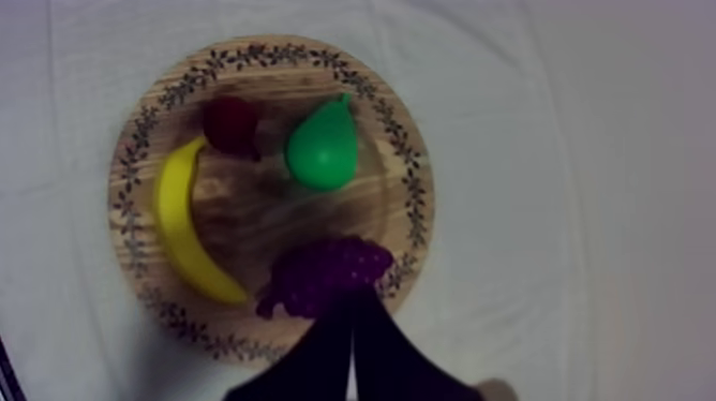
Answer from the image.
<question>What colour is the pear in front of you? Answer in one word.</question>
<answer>Green</answer>
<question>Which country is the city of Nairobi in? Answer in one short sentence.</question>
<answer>Nairobi is in Kenya.</answer>
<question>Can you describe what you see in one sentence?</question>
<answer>I see a round wooden plate with a leafy patterned rim on a pale cloth, holding a banana, a pear, a bunch of grapes and a small dark red item, with dark gripper fingers reaching in from the bottom.</answer>
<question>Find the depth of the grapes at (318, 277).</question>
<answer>around 335 millimeters</answer>
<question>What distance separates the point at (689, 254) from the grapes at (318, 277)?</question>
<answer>around 523 millimeters</answer>
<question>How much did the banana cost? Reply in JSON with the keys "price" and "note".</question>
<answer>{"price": null, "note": "I can't tell the price from the photo."}</answer>
